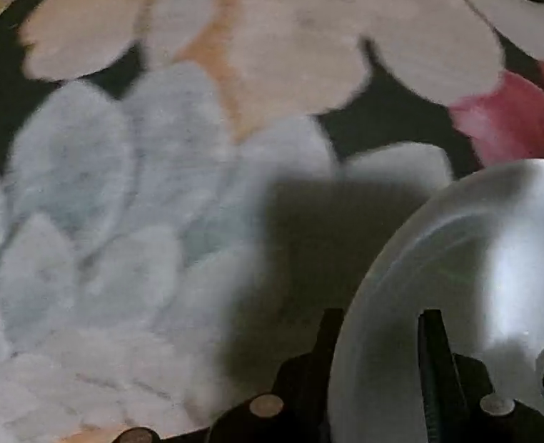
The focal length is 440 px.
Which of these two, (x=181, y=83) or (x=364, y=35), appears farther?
(x=364, y=35)

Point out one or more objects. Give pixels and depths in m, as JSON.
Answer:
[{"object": "flowered rug", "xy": [92, 236], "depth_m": 0.220}]

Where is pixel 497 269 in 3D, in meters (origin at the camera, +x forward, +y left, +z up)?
(0.127, -0.072, -0.016)

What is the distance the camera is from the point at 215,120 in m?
0.243

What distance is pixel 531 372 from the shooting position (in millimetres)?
126

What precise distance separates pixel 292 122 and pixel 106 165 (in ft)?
0.354

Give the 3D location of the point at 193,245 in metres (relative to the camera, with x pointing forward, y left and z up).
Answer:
(0.225, 0.041, -0.012)

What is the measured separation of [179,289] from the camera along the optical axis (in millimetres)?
218

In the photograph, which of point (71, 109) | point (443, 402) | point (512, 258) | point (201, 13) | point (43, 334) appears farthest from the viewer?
point (201, 13)

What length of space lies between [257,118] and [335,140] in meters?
0.047

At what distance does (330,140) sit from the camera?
0.808 feet

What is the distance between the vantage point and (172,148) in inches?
9.31

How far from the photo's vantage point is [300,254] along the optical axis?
0.229 meters

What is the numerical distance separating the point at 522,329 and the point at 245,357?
13.3cm

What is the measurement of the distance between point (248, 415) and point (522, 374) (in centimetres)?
10.4

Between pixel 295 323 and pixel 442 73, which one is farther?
pixel 442 73

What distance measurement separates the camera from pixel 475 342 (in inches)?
5.27

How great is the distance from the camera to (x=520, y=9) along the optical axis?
11.74 inches
